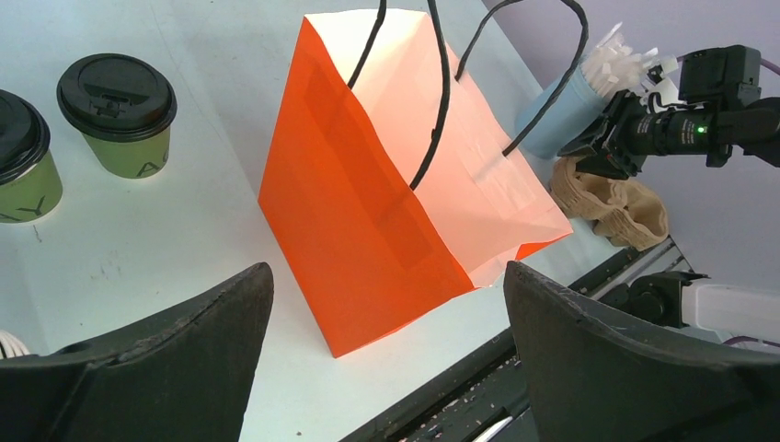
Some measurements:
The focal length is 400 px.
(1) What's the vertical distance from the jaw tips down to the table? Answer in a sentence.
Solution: To bring its tips level with the table, the hand must descend 31.8 cm.
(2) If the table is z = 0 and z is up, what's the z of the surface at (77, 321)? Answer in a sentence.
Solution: Relative to the table, the height of the surface at (77, 321) is 0.0 cm.
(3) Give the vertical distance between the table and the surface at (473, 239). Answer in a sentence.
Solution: The surface at (473, 239) is 25.8 cm above the table.
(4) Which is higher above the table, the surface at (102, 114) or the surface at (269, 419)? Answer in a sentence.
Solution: Of the surface at (102, 114) and the surface at (269, 419), the surface at (102, 114) is higher.
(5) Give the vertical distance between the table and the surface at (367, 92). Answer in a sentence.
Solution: Measured up from the table, the surface at (367, 92) is at 25.5 cm.
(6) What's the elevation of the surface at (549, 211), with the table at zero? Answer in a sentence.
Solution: Measured up from the table, the surface at (549, 211) is at 26.6 cm.
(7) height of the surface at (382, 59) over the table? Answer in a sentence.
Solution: The surface at (382, 59) is 25.9 cm above the table.
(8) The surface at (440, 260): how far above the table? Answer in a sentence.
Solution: Relative to the table, the height of the surface at (440, 260) is 25.8 cm.
